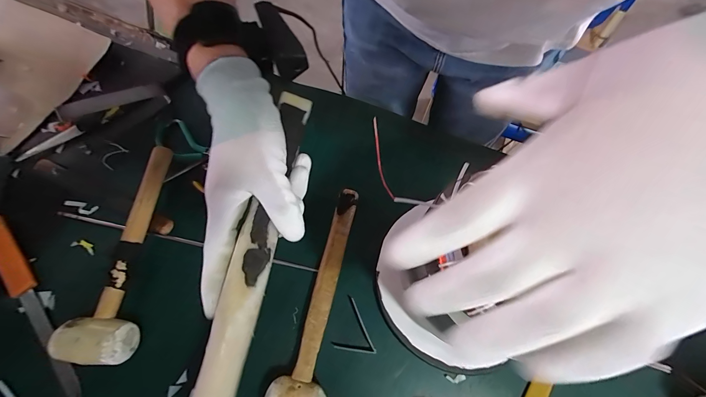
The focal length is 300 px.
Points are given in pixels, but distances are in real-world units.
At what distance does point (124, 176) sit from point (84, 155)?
0.225 feet

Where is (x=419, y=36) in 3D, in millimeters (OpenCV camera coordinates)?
(91, -224, 418)

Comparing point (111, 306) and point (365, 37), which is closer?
point (111, 306)

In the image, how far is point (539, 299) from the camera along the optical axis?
0.12 m

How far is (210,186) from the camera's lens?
0.23m

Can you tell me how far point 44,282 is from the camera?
14.76 inches

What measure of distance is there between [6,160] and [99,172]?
0.488ft

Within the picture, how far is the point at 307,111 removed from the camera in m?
0.28

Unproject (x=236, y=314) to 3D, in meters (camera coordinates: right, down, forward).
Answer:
(-0.080, 0.080, 0.209)

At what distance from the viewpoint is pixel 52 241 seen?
399 mm

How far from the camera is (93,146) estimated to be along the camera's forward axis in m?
0.46

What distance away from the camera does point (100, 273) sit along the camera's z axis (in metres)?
0.40

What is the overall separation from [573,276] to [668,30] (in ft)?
0.31

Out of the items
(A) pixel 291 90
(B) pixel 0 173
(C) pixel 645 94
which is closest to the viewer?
(C) pixel 645 94

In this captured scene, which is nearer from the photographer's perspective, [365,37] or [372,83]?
[365,37]

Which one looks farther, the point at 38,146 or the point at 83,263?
the point at 38,146

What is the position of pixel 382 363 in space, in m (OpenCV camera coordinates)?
(0.034, 0.188, 0.344)

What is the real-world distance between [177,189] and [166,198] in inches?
0.72

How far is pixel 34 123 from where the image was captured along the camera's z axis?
484mm

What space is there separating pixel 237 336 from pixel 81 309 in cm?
31.8

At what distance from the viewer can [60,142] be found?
46.5 cm

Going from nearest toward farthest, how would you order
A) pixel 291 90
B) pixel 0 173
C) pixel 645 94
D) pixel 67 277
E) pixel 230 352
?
pixel 645 94, pixel 230 352, pixel 291 90, pixel 67 277, pixel 0 173

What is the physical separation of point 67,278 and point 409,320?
1.397 feet
